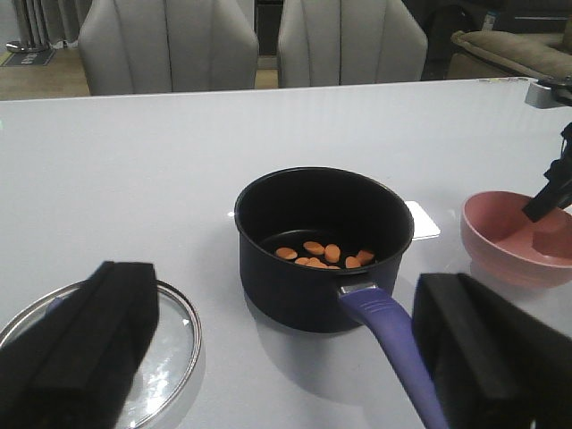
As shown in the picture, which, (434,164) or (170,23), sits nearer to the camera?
(434,164)

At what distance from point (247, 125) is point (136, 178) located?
237mm

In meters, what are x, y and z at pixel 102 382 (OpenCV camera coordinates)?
(-0.031, 0.032, 0.074)

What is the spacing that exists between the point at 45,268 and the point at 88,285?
1.394 feet

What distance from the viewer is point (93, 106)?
0.807 meters

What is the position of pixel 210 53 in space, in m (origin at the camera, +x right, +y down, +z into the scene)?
(-0.217, -0.401, 1.248)

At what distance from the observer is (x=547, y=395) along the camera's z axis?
68mm

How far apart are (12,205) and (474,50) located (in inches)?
63.87

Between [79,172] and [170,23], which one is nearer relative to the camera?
[79,172]

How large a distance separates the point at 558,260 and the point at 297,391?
0.320 m

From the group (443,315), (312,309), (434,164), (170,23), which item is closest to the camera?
(443,315)

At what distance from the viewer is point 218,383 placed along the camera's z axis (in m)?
0.359

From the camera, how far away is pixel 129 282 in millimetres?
93

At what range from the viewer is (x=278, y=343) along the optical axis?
1.293ft

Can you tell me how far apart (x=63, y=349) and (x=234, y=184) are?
537 mm

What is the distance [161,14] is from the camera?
1.214m

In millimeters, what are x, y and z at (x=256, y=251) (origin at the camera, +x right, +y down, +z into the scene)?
(-26, 49, 374)

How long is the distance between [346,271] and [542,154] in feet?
1.827

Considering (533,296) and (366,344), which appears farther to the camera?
(533,296)

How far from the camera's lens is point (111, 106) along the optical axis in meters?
0.811

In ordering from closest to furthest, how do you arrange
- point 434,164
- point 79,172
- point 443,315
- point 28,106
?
point 443,315
point 79,172
point 434,164
point 28,106

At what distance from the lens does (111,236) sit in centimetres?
50.5

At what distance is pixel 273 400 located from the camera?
0.348 meters
